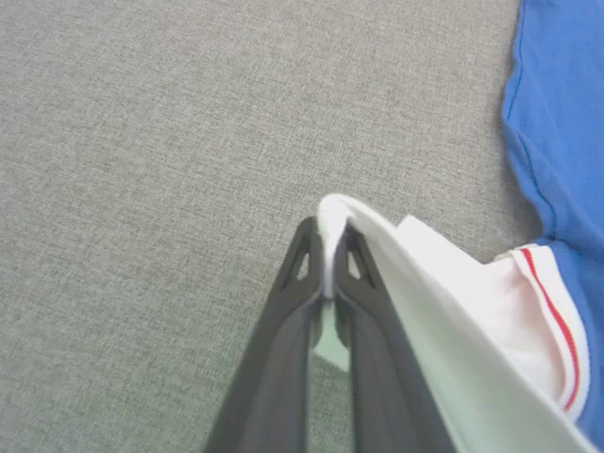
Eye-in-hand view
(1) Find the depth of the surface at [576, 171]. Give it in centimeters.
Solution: Roughly 17.3 centimeters.
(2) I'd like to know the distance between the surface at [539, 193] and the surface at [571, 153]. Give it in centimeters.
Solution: Roughly 3.8 centimeters.
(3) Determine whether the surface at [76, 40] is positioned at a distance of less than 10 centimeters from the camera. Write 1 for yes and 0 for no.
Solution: 0
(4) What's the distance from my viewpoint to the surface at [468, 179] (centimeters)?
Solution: Roughly 16.7 centimeters.
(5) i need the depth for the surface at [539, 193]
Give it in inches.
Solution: Roughly 6.3 inches.
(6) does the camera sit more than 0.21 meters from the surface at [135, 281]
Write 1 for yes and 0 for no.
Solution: 0
